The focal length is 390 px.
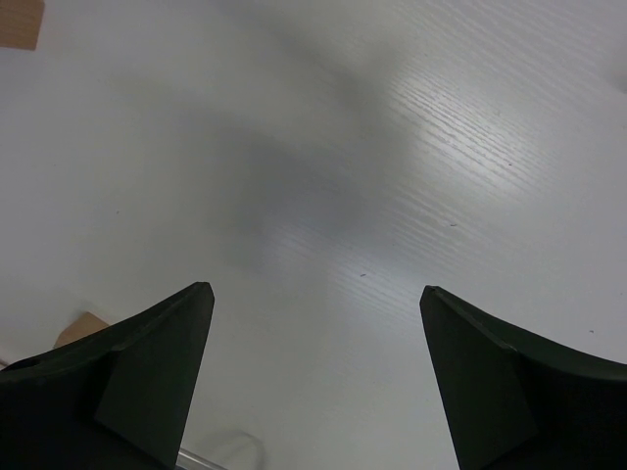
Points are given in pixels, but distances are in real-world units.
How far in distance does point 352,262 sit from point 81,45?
214 millimetres

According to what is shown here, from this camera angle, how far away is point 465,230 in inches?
9.53

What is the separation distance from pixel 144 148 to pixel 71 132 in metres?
0.05

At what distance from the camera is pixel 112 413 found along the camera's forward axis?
0.258 feet

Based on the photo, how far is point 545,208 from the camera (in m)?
0.23

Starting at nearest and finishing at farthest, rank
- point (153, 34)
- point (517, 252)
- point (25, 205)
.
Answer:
1. point (153, 34)
2. point (517, 252)
3. point (25, 205)

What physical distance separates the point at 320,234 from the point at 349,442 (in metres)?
0.19

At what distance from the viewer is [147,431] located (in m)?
0.10

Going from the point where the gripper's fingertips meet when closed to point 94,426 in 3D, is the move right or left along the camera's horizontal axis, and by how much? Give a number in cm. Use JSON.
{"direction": "left", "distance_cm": 4.0}

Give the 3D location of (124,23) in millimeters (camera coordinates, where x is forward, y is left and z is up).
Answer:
(222, 114, 126)

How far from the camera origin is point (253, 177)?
0.808ft

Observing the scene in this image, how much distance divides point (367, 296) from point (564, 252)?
12.8 centimetres

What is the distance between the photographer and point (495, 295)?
256 millimetres

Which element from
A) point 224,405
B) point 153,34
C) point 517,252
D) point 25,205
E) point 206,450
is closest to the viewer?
point 153,34

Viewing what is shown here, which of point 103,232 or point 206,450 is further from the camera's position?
point 206,450

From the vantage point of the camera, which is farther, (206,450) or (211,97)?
(206,450)

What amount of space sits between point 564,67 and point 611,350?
0.19m

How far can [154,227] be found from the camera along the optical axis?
26.8 centimetres

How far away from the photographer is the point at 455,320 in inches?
4.43

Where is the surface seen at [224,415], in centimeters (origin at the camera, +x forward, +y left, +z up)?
(32.7, 8.2, -15.0)

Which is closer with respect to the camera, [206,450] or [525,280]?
[525,280]

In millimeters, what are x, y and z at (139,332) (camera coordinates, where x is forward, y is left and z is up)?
(95, 45, -23)

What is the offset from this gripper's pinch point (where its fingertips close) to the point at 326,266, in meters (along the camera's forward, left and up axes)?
(0.114, -0.007, 0.003)

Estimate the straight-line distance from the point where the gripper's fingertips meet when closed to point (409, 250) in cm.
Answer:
12.0

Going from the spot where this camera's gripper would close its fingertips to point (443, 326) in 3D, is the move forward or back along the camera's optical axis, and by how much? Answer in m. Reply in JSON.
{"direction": "back", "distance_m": 0.026}

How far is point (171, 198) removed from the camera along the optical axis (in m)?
0.26

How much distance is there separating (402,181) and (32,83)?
24.1 cm
